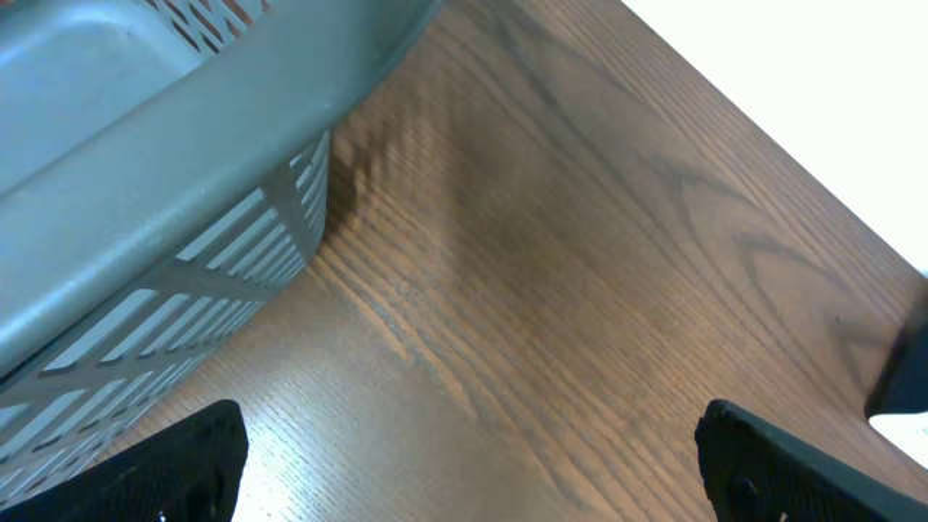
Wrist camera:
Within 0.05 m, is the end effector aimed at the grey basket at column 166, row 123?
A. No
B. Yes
A
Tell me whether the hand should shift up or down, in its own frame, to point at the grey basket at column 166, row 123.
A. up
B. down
A
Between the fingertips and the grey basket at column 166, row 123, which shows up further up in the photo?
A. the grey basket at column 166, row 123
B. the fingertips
A
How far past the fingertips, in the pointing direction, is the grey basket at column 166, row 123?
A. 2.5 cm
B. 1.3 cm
B
